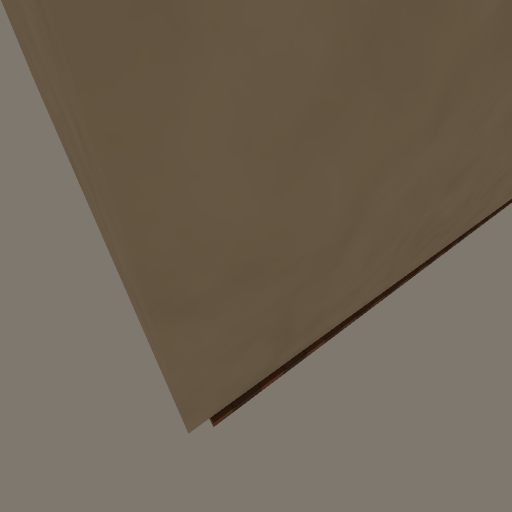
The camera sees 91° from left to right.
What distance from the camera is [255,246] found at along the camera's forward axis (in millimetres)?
398

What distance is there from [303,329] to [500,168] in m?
1.244

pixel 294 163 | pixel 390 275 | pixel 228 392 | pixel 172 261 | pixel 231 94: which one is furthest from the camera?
pixel 390 275

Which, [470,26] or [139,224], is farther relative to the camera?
[470,26]

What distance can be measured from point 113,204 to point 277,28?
0.213 meters

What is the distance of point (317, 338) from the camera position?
1.083 meters

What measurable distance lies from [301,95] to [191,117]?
132 mm

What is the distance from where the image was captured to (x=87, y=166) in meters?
0.347

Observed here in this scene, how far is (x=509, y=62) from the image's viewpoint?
0.539 meters

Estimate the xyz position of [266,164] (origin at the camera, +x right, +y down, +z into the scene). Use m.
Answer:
(0.013, -0.112, 0.307)

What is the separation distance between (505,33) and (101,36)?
0.679m

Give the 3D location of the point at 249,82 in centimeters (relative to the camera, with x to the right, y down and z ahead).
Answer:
(-0.6, -16.2, 23.4)

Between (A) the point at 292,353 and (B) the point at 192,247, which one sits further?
(A) the point at 292,353

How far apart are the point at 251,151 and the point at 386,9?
21.2cm

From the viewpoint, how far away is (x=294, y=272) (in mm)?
542

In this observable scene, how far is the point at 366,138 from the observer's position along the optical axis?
39.8 cm

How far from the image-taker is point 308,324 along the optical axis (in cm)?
86.2

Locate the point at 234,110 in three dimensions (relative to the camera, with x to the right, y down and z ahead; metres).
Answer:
(-0.021, -0.140, 0.241)

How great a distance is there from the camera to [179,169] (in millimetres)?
245

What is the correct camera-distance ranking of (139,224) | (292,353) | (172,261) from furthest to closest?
(292,353) → (172,261) → (139,224)

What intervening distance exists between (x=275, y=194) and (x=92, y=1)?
24.6 centimetres

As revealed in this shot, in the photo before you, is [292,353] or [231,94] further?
[292,353]

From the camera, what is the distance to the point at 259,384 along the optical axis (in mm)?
940
